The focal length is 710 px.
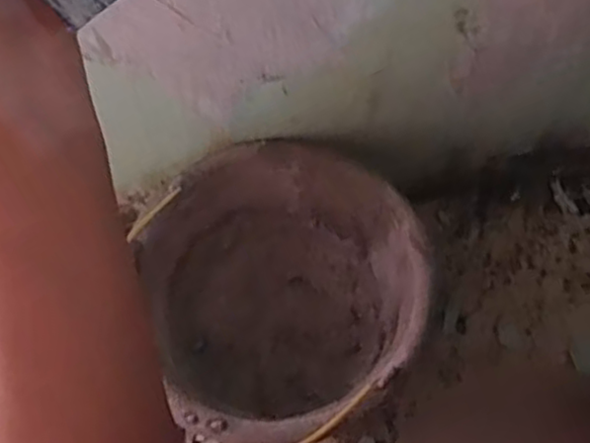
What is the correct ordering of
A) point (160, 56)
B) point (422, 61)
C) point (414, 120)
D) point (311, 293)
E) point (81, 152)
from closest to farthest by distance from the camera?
point (81, 152) → point (160, 56) → point (422, 61) → point (414, 120) → point (311, 293)

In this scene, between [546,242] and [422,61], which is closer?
[422,61]

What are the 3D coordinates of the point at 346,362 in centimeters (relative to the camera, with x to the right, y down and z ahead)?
(5.6, 15.2, 77.5)

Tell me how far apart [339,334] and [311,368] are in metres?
0.051

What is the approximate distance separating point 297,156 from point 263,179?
47 millimetres

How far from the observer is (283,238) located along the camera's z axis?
82.8cm

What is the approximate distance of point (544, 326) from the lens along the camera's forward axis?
0.844 metres

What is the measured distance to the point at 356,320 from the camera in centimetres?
78.7

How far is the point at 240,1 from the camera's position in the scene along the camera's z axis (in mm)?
514

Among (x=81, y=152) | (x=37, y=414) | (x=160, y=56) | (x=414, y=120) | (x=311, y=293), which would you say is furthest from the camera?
(x=311, y=293)

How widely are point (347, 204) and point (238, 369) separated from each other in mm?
219

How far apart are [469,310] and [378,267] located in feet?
0.563

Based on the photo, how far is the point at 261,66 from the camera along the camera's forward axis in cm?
59.4

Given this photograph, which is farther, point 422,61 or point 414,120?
point 414,120

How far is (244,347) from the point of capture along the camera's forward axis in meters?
0.800

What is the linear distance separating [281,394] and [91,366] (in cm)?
45.9

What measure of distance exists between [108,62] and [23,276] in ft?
1.020

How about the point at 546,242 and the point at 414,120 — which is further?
the point at 546,242

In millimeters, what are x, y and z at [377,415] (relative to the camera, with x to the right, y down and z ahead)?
(92, 218, 809)

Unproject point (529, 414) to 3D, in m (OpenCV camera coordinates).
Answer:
(0.267, 0.219, 0.819)

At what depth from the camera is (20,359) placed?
30.2cm

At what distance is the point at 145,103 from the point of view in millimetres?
625

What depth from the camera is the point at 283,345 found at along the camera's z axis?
0.803 m
